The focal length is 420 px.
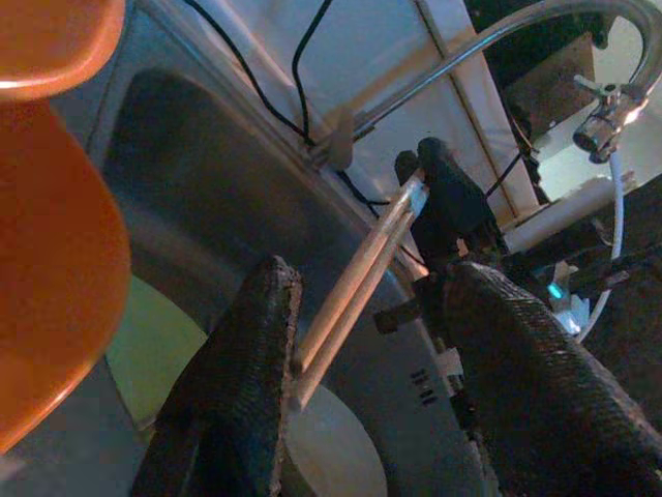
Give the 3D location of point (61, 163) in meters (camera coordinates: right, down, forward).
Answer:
(-0.093, -0.029, 0.143)

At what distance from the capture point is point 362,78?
0.498 m

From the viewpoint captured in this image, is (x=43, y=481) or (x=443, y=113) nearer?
(x=43, y=481)

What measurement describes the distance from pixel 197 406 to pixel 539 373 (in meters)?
0.052

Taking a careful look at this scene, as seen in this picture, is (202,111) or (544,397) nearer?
(544,397)

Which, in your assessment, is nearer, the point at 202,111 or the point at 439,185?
the point at 439,185

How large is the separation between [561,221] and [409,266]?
0.709 feet

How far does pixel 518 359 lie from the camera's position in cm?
7.0

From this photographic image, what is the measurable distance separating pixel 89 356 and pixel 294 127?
413 millimetres

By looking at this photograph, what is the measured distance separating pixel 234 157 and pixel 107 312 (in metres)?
0.327

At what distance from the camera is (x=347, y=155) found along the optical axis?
0.466m

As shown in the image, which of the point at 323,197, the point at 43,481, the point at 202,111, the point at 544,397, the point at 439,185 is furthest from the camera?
the point at 323,197

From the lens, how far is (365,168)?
23.71 inches

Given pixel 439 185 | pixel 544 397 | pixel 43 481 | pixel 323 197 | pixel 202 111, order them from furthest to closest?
pixel 323 197, pixel 202 111, pixel 439 185, pixel 43 481, pixel 544 397

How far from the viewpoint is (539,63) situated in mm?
554

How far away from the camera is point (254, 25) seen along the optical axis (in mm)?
430

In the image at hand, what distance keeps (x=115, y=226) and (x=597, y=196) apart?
0.601 meters

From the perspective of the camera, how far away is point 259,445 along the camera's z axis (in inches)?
2.39

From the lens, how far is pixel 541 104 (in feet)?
1.934

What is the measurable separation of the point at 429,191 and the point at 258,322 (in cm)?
17.0

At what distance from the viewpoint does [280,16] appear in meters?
0.428

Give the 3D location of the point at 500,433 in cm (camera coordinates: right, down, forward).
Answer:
(2.8, 3.1, 7.1)

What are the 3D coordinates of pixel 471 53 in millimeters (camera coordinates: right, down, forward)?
(141, -199, 430)
